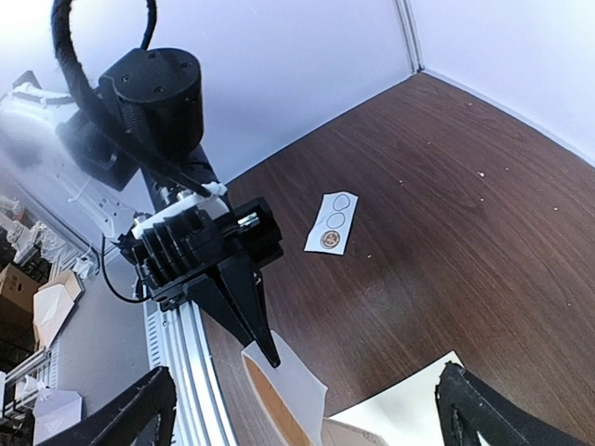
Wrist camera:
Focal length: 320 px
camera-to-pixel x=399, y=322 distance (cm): 37.8
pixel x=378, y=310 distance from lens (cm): 39.9
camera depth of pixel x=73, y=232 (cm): 66.5
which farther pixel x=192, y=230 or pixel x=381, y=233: pixel x=381, y=233
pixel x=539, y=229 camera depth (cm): 36.7
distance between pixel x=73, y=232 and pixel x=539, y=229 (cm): 97.7
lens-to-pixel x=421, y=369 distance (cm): 33.0
